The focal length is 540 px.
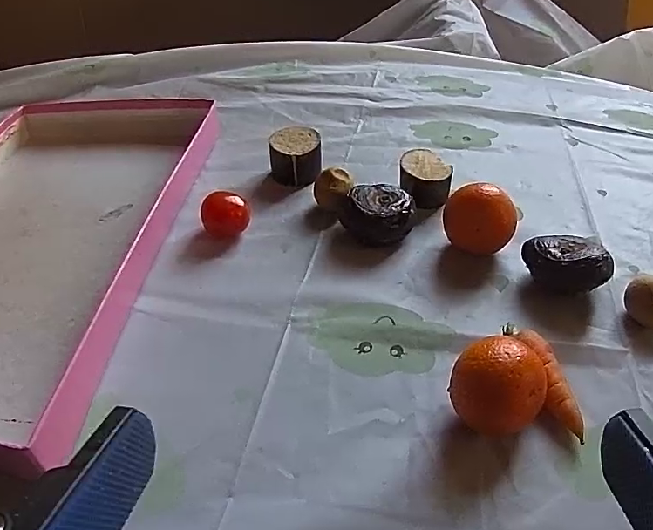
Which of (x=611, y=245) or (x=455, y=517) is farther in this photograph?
(x=611, y=245)

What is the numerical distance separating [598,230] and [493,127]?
0.141 metres

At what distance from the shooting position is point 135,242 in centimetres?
25.8

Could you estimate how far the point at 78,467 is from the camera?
0.085m

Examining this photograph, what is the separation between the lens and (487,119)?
0.418 meters

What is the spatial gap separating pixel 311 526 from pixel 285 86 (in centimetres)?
38.6

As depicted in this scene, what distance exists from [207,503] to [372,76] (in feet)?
1.331

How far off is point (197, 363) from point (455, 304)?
12.9 cm

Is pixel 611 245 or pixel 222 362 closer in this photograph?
pixel 222 362

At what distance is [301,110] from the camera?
43.3 cm

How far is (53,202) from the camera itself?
33.6 centimetres

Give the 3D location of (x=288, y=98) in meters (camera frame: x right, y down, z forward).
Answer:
(-0.035, -0.144, 0.449)

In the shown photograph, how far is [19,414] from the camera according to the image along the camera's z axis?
8.29 inches

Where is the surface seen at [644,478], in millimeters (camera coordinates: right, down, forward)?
(59, 41, 82)

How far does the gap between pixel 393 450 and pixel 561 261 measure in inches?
4.96

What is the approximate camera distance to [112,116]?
39.7 centimetres

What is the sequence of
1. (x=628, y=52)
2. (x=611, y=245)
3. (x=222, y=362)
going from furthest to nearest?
(x=628, y=52) → (x=611, y=245) → (x=222, y=362)

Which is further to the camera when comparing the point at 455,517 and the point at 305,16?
the point at 305,16

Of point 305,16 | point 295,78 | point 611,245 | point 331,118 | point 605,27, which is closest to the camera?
point 611,245

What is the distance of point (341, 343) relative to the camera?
247 millimetres

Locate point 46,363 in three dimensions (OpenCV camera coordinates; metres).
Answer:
(-0.137, 0.048, 0.233)

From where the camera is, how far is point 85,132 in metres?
0.403

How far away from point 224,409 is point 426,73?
0.391m
